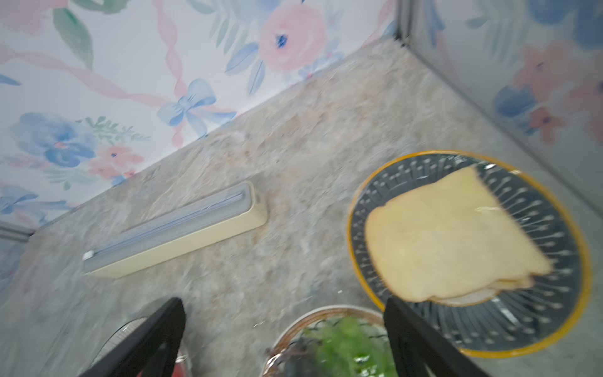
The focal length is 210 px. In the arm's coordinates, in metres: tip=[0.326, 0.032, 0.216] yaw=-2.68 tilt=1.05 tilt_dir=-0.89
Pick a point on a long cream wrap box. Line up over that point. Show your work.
Long cream wrap box: pixel (176, 228)
Where the gripper would land: (344, 319)
Offset right in the picture ≈ -0.253 m
Offset up in the picture ≈ 0.122 m
Picture right, in the arm's axes = (cos(yaw), sin(yaw)) = (cos(-2.68), sin(-2.68)) = (-0.895, -0.445)
Picture up, in the arm's axes = (-sin(yaw), cos(yaw)) = (0.445, -0.895)
Move = offset right × picture right + offset up × picture up = -0.253 × (-0.895, -0.445) + 0.122 × (0.445, -0.895) = (0.281, 0.003) m
Target = tip + move = (0.326, 0.032) + (0.281, 0.003) = (0.607, 0.035) m
Distance to move = √(0.281² + 0.003²) = 0.281 m
Lined up already (within 0.02 m)? 0.281 ≥ 0.02, so no
